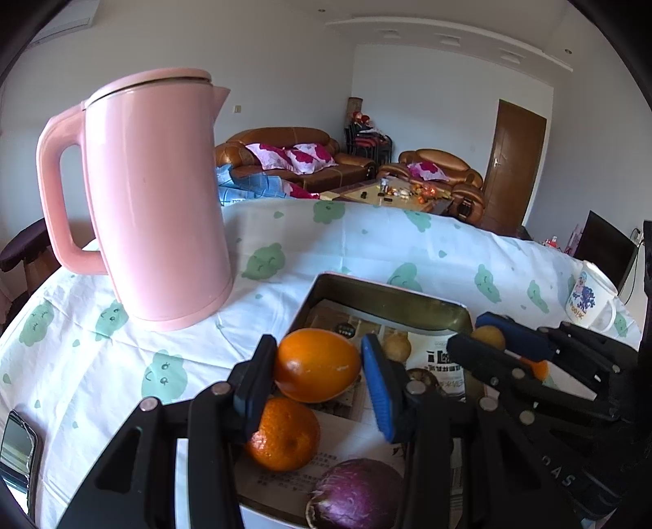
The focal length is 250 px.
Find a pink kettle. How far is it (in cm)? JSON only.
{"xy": [143, 131], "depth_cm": 12.4}
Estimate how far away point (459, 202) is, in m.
2.739
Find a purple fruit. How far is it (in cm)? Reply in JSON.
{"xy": [370, 487], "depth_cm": 8.3}
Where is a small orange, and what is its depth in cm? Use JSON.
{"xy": [316, 364], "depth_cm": 10.1}
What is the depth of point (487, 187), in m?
3.244
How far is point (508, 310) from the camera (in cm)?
27.8
